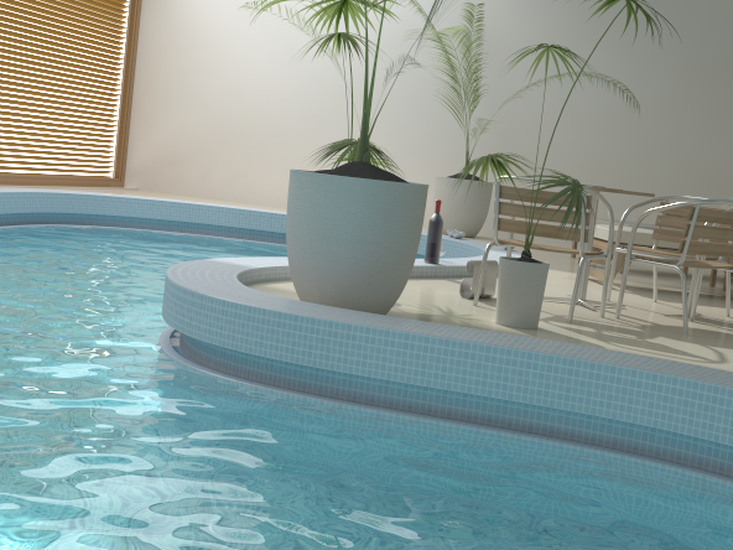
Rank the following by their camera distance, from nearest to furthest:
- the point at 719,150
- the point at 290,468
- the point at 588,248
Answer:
the point at 290,468, the point at 588,248, the point at 719,150

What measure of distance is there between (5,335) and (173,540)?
8.65 ft

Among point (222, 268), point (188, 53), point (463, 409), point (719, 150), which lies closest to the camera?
point (463, 409)

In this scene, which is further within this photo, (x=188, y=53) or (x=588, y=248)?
(x=188, y=53)

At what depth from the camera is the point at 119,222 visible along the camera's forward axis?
452 inches

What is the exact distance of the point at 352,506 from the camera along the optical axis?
3.16m

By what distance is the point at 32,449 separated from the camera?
333 centimetres

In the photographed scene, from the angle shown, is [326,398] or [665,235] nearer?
[326,398]

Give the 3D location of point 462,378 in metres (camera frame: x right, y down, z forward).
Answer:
(0.37, 0.40, 4.28)

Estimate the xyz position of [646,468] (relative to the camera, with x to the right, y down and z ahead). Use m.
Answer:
(1.00, 0.69, 3.99)

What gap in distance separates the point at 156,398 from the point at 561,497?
1577mm

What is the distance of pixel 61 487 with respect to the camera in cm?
301

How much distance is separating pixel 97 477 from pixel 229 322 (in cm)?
155

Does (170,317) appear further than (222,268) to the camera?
No

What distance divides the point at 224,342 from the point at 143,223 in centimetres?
724

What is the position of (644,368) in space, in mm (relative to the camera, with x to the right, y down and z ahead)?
(1021, 343, 4088)

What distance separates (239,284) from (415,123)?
869 centimetres

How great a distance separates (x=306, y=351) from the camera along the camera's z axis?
4448mm

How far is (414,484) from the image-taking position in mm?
3438

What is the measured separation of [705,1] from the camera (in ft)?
41.0

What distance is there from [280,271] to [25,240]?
3.79 m

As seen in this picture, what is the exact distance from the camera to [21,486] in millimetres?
2975

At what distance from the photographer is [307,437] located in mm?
3849
